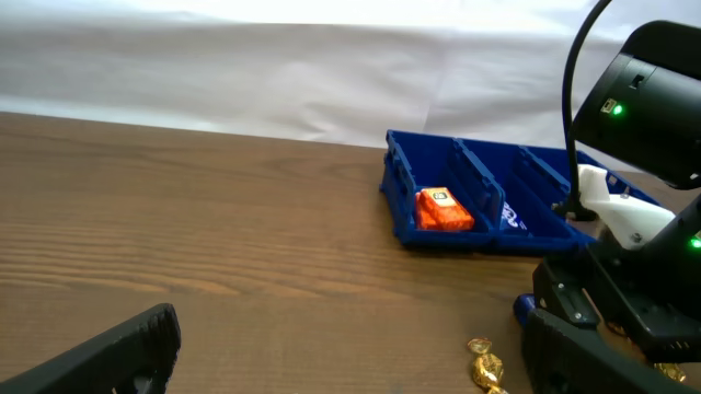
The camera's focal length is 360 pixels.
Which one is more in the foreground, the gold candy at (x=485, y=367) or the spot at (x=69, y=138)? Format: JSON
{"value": "gold candy at (x=485, y=367)"}
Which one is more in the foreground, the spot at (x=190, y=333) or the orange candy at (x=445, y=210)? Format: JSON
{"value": "spot at (x=190, y=333)"}
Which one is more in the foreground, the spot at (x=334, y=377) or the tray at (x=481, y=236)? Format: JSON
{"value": "spot at (x=334, y=377)"}
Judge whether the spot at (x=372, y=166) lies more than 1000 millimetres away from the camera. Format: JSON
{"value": false}
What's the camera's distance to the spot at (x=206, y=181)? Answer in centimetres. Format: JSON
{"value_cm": 47.1}
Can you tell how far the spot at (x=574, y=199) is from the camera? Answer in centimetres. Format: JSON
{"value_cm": 26.1}
